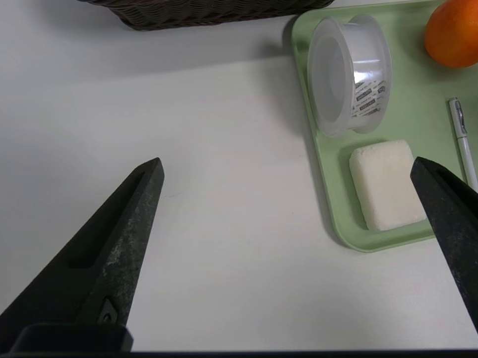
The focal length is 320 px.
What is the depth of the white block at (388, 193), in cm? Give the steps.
Physical size ~ 8.4 cm
Endpoints: (376, 143), (397, 227)
Apparent size = sqrt((397 - 376)**2 + (227 - 143)**2) = 87 px
Depth = focal length * physical size / apparent size = 320 * 8.4 / 87 = 30.9 cm
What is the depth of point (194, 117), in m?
0.334
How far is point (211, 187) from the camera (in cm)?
32.4
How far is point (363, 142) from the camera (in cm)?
34.7
